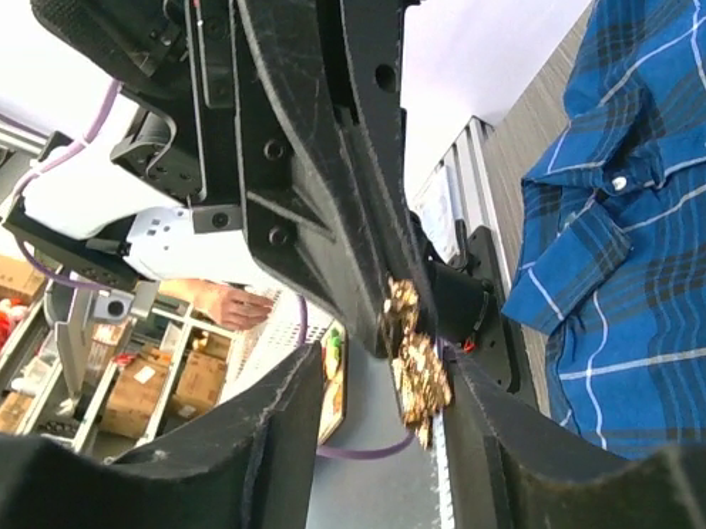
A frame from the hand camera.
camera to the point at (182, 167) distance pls 30.2 centimetres
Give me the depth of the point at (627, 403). 30.2 centimetres
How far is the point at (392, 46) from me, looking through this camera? 17.0 centimetres
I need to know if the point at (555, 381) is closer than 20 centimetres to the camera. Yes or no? No
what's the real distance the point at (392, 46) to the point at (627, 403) 24.2 centimetres
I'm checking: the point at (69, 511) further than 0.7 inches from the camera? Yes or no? Yes
